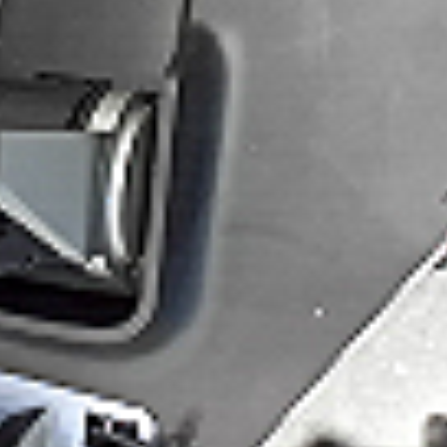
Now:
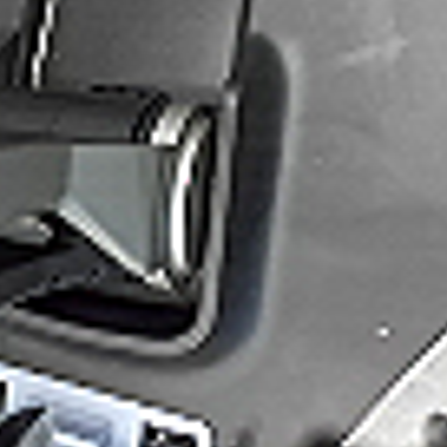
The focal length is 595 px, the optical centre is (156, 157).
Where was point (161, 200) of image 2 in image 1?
[97, 187]
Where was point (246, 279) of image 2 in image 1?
[187, 265]
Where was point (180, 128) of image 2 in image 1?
[120, 114]
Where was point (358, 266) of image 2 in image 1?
[295, 250]
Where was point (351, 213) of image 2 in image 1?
[289, 198]
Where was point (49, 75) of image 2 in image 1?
out of view
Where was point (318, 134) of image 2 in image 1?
[257, 121]
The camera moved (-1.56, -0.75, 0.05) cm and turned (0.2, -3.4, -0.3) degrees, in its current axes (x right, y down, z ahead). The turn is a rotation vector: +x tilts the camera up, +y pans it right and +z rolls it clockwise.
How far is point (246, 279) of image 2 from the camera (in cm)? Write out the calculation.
Same point in image 1: (187, 265)
Lens distortion: small
With the camera's turn undone = (187, 265) rotated by (-0.2, 3.4, 0.3) degrees = (222, 268)
Parallax in x = 222 - 246 = -24 px
Pixels from centre = 222 - 156 = 66 px
Depth = (focal length * move right - pixels from centre * move ahead) / parallax = (595 * (-1.56) - 66 * 0.05) / (-24) = (-928.2 - 3.3) / (-24) = -931.5 / (-24) = 38.8 cm
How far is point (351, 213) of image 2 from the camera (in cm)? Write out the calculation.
Same point in image 1: (289, 198)
Lens distortion: small
With the camera's turn undone = (289, 198) rotated by (-0.2, 3.4, 0.3) degrees = (326, 202)
Parallax in x = 326 - 351 = -25 px
Pixels from centre = 326 - 156 = 170 px
Depth = (focal length * move right - pixels from centre * move ahead) / parallax = (595 * (-1.56) - 170 * 0.05) / (-25) = (-928.2 - 8.5) / (-25) = -936.7 / (-25) = 37.5 cm
